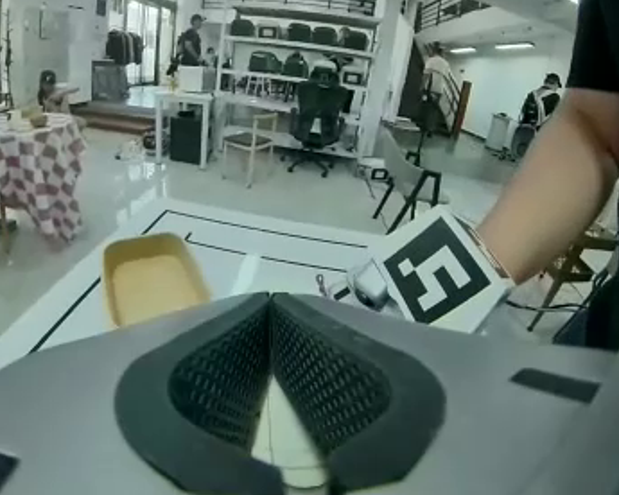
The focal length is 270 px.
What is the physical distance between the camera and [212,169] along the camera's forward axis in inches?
110.51

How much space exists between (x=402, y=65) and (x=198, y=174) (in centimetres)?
524.5

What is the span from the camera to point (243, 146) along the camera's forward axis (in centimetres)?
251.7

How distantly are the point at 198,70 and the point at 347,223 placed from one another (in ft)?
7.125

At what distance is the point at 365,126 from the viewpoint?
12.177ft

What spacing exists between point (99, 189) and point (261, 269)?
2.377 m

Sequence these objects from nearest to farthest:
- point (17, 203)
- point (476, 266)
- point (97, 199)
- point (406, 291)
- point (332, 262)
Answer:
point (476, 266), point (406, 291), point (332, 262), point (17, 203), point (97, 199)

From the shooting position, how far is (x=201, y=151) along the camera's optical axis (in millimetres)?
2642

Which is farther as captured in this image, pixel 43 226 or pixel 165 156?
pixel 165 156

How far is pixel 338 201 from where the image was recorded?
279.0cm

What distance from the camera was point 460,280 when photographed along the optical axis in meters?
0.165

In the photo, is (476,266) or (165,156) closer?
(476,266)

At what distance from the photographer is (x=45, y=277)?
1.143 meters

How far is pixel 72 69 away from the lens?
286.7 centimetres

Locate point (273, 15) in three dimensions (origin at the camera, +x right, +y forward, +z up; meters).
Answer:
(-0.399, 2.697, 3.024)

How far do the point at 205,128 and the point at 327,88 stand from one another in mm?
1398

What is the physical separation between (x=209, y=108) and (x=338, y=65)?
198.0cm

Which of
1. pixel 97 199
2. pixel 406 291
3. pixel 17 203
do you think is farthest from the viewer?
pixel 97 199

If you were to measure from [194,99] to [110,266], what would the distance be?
255.6cm

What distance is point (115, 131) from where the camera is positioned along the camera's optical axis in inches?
125.67

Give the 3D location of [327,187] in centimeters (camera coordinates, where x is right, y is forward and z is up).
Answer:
(21.0, 301.4, 66.2)

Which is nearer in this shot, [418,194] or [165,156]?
[418,194]

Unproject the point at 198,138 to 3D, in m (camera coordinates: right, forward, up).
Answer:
(-1.221, 2.646, 1.155)
